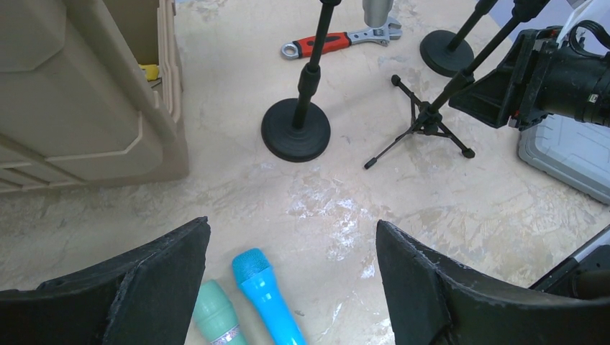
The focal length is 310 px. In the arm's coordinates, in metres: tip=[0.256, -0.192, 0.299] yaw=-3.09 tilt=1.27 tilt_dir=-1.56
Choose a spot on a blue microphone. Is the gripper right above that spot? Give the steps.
Blue microphone: pixel (252, 269)
Spot straight below the gripper: (271, 278)
Error right in the picture ≈ -0.023 m
Error up in the picture ≈ 0.008 m
Picture right, in the arm's axes = (cos(yaw), sin(yaw)) = (cos(-3.09), sin(-3.09)) = (-0.999, -0.052)
Picture up, in the arm's axes = (-sin(yaw), cos(yaw)) = (0.052, -0.999)
Move = error right · picture right + error up · picture up = -0.023 · (-0.999, -0.052) + 0.008 · (0.052, -0.999) = (0.023, -0.007) m
Target = tip + move = (0.256, -0.192) + (0.023, -0.007) = (0.279, -0.199) m
Distance to move = √(0.023² + (-0.007)²) = 0.024 m
Lined up (within 0.02 m)? 0.024 ≥ 0.02, so no
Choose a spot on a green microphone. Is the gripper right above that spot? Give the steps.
Green microphone: pixel (214, 316)
Spot straight below the gripper: (271, 278)
Error right in the picture ≈ -0.061 m
Error up in the picture ≈ -0.043 m
Picture right, in the arm's axes = (cos(yaw), sin(yaw)) = (cos(-3.09), sin(-3.09)) = (-0.999, -0.052)
Picture up, in the arm's axes = (-sin(yaw), cos(yaw)) = (0.052, -0.999)
Move = error right · picture right + error up · picture up = -0.061 · (-0.999, -0.052) + (-0.043) · (0.052, -0.999) = (0.059, 0.046) m
Target = tip + move = (0.256, -0.192) + (0.059, 0.046) = (0.315, -0.146) m
Distance to move = √(0.059² + 0.046²) = 0.075 m
Lined up (within 0.02 m)? 0.075 ≥ 0.02, so no
